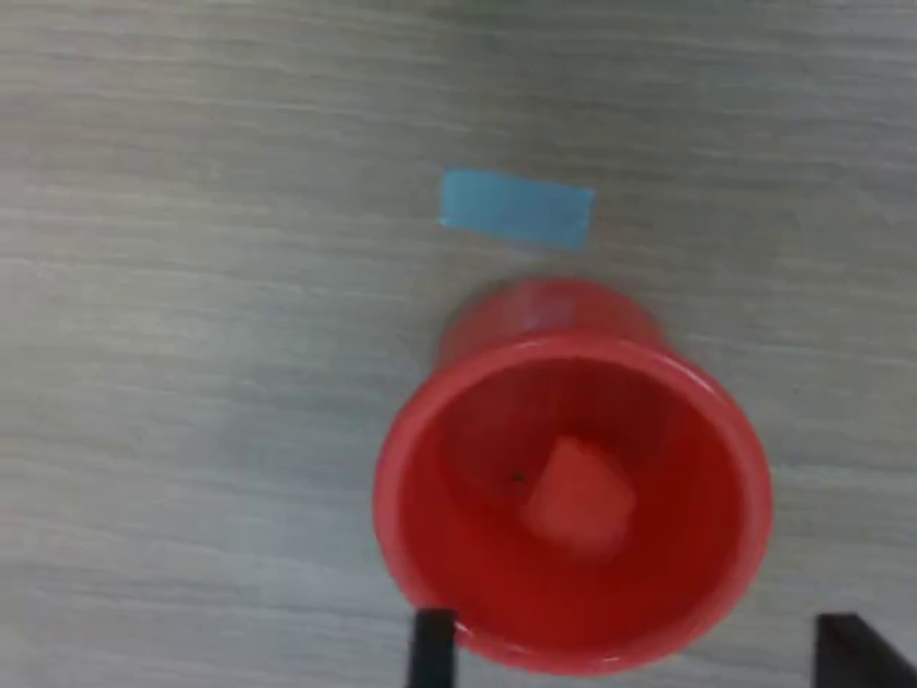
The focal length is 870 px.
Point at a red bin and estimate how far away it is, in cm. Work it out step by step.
Pixel: (573, 608)
Edges: (436, 367), (705, 631)
Size in pixels = sqrt((705 - 436)^2 + (631 - 367)^2) = 377 px
Real size ≈ 9.4 cm
Distance from the camera = focal length * real size / size in pixels = 870 * 9.4 / 377 = 21.7 cm
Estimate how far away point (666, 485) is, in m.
0.258
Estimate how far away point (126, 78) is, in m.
0.250
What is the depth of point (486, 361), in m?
0.195
